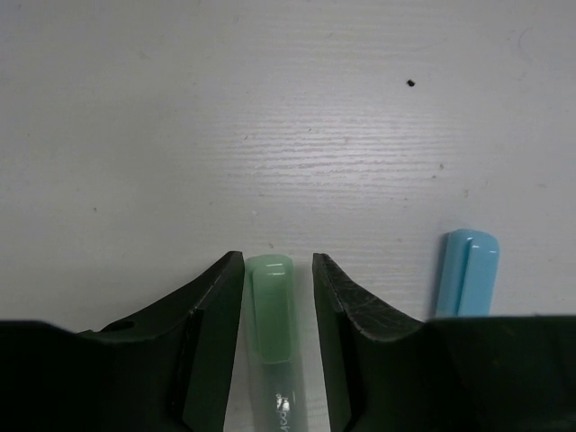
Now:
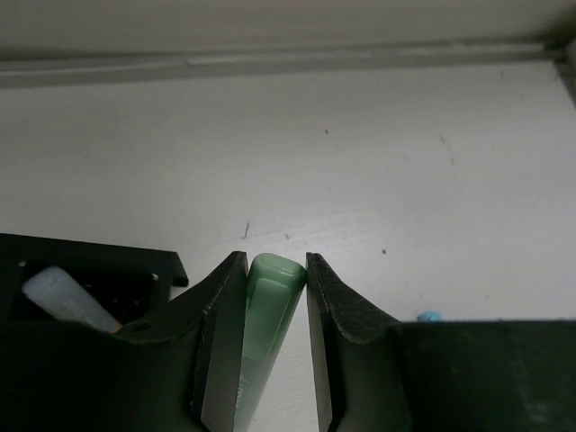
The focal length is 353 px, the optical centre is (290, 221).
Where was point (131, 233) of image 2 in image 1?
out of view
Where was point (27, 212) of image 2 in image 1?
out of view
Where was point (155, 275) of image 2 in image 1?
moved
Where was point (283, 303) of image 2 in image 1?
moved
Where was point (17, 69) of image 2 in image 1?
out of view
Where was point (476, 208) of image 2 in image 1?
out of view
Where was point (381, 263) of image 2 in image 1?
[399, 106]
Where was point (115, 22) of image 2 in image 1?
out of view
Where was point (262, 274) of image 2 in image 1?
moved
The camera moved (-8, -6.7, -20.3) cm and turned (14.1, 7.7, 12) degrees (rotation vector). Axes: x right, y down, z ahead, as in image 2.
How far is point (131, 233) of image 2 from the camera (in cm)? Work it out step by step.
Same point in image 1: out of view, so can't triangulate
Estimated depth ≈ 34.8 cm
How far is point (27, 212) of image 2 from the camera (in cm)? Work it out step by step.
Same point in image 1: out of view, so can't triangulate
Estimated depth ≈ 33.3 cm
